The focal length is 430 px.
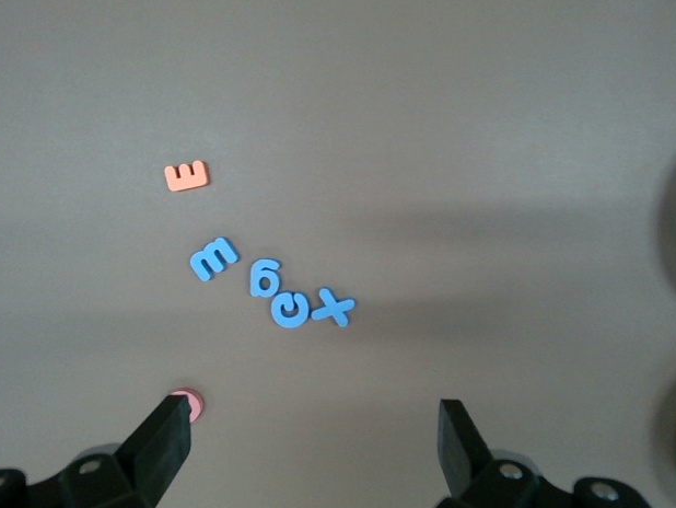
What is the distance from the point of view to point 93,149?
1.139 feet

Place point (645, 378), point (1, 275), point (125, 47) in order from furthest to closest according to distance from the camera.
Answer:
point (645, 378) > point (1, 275) > point (125, 47)

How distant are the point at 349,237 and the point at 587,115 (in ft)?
0.740

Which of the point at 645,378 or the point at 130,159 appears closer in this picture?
the point at 130,159

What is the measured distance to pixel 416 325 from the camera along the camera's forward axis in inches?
14.80

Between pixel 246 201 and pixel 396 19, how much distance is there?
19.1 centimetres

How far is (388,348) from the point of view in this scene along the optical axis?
37.8cm

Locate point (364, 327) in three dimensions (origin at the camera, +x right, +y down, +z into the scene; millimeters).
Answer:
(24, 65, 375)

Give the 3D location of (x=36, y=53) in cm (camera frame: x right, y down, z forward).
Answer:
(-23.8, -15.8, 33.6)

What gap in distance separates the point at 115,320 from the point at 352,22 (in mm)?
319

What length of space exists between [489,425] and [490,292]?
0.127 meters

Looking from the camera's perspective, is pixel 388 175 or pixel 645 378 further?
pixel 645 378

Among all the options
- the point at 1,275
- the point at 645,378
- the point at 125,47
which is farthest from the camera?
the point at 645,378

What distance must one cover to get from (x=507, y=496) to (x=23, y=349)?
0.419 meters

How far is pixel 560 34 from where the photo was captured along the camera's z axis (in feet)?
1.129

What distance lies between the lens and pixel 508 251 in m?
0.369

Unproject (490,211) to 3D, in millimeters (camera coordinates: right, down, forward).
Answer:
(131, -36, 363)

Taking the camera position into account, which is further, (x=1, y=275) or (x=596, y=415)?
(x=596, y=415)

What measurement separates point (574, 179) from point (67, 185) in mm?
428

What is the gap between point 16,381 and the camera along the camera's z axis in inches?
14.72

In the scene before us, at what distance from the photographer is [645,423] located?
396 mm

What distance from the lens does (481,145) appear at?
35.5cm

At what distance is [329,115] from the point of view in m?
0.349
